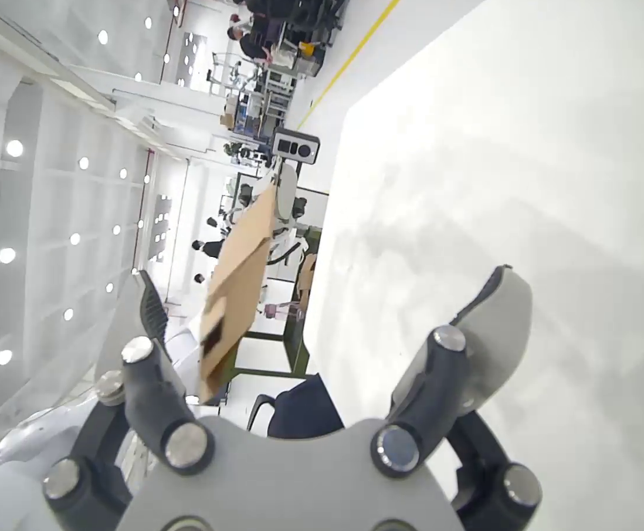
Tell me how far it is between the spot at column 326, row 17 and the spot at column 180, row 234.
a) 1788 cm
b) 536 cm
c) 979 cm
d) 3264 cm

b

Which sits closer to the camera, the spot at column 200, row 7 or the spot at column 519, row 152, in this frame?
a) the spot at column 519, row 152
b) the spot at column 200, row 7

a

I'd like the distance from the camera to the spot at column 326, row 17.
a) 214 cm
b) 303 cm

b

